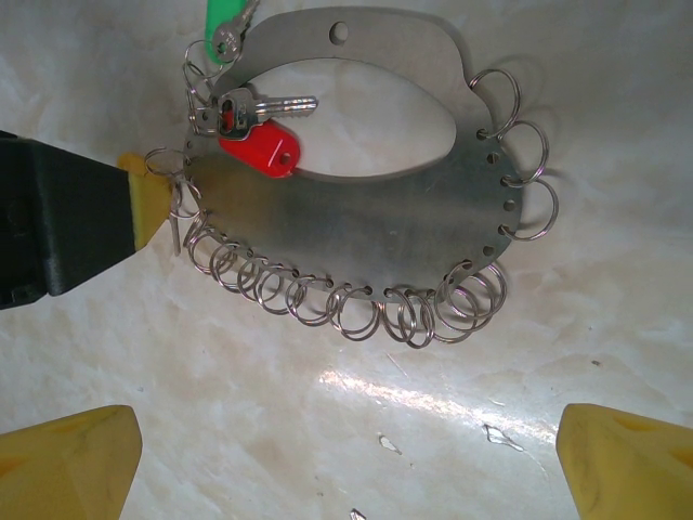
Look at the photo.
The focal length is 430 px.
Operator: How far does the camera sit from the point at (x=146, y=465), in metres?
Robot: 0.297 m.
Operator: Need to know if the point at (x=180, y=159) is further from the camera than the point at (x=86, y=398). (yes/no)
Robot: No.
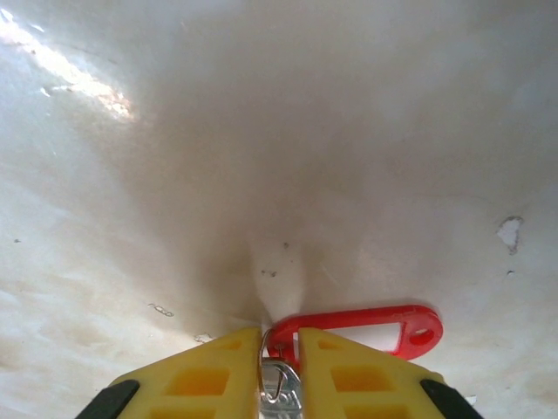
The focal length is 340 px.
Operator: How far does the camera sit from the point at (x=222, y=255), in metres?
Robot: 0.076 m.
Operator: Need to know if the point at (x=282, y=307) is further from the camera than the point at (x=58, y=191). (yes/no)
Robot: Yes.
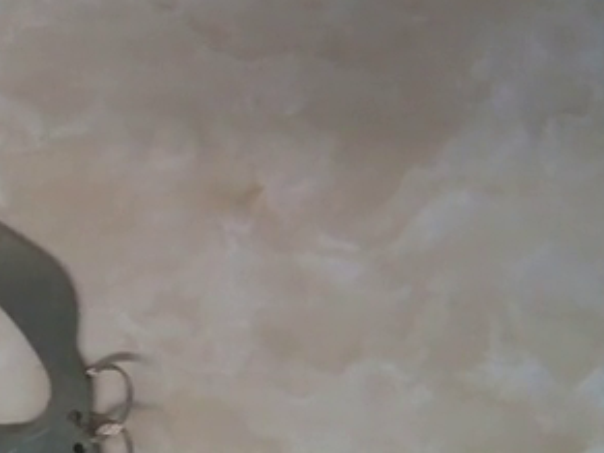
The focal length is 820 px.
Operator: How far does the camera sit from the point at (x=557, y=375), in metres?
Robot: 0.250 m.
